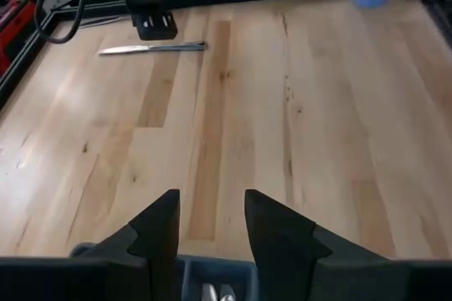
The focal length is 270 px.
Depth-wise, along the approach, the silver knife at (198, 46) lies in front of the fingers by 435 millimeters.
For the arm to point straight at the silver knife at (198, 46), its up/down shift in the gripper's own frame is 71 millimeters up.
